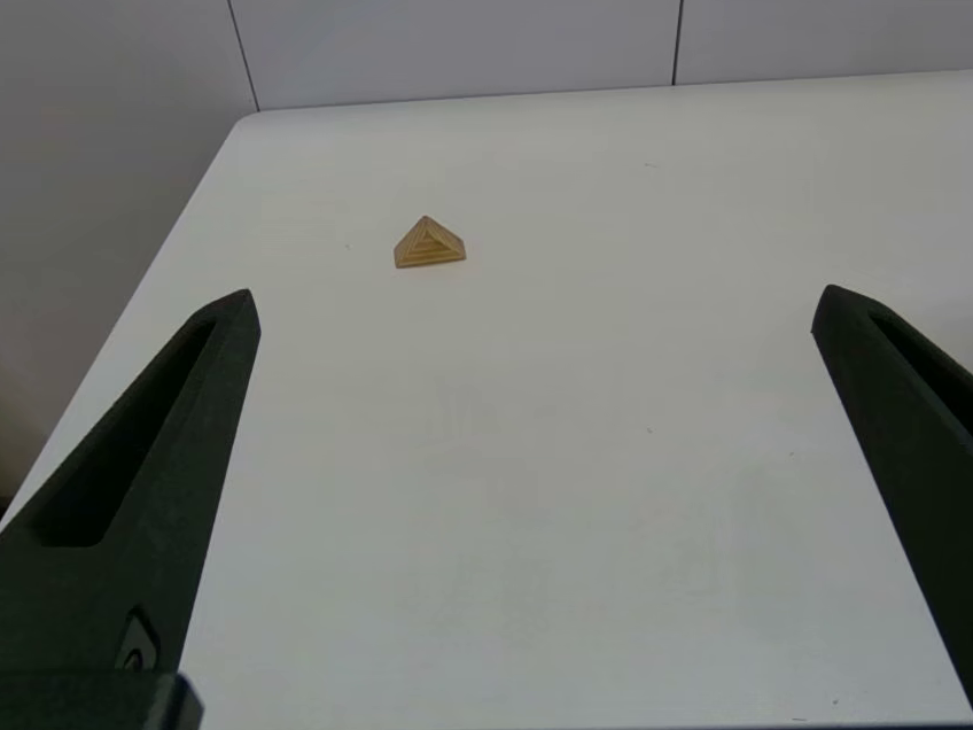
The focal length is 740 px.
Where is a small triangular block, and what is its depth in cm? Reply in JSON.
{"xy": [428, 245], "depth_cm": 49.9}
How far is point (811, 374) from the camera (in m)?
0.404
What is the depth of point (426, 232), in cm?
50.0
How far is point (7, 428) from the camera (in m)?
1.081
